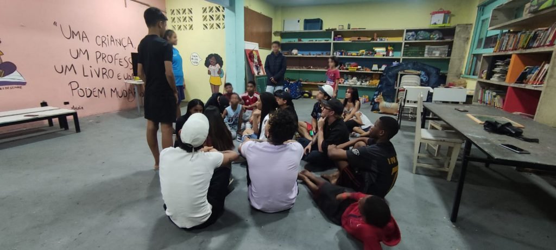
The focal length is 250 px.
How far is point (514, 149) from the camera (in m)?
1.536
